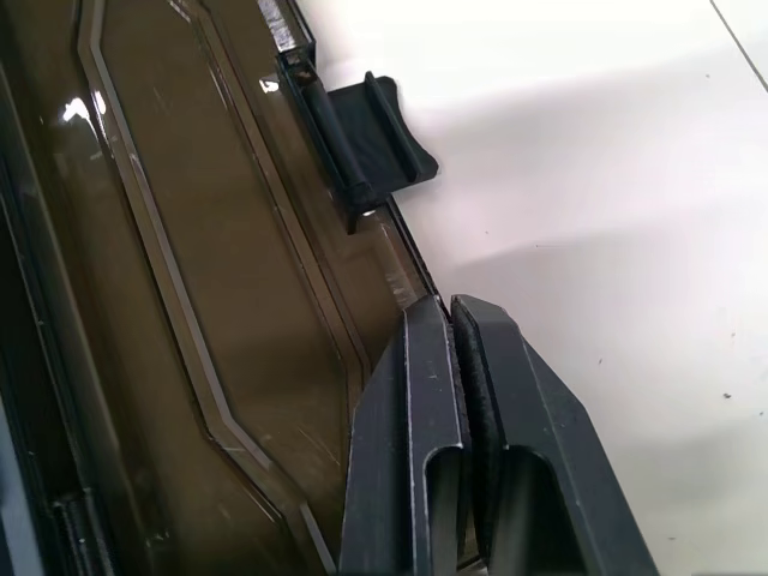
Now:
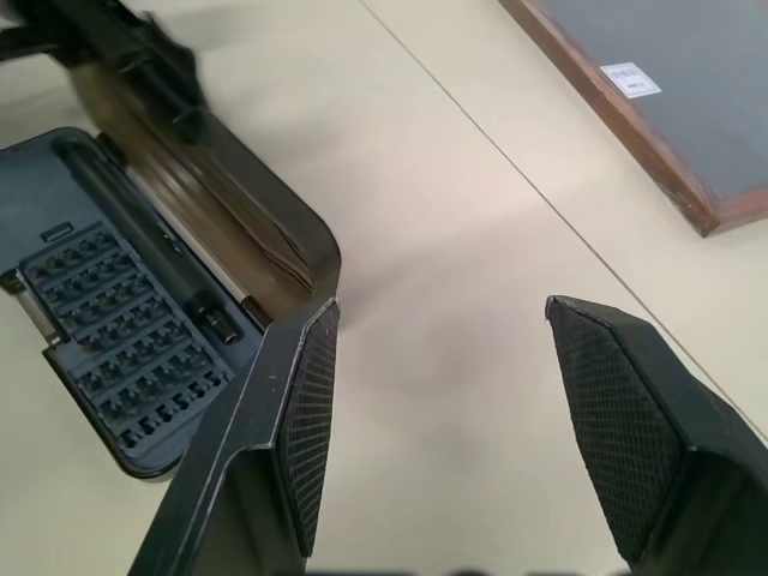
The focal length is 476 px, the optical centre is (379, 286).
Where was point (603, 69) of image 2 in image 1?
out of view
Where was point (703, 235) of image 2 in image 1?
out of view
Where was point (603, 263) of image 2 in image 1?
out of view
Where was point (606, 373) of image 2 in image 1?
on the gripper
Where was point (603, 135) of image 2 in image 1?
out of view
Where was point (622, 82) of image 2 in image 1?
out of view
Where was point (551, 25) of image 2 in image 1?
out of view
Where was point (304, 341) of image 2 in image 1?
on the gripper
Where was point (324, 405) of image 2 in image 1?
on the gripper
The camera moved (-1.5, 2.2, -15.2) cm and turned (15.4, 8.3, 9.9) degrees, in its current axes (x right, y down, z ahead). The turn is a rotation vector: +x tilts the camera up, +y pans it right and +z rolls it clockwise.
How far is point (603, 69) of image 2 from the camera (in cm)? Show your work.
Match in image 1: out of view, so can't triangulate
Estimated depth ≈ 38.4 cm
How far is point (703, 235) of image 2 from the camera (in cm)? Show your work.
Match in image 1: out of view, so can't triangulate
Estimated depth ≈ 32.0 cm
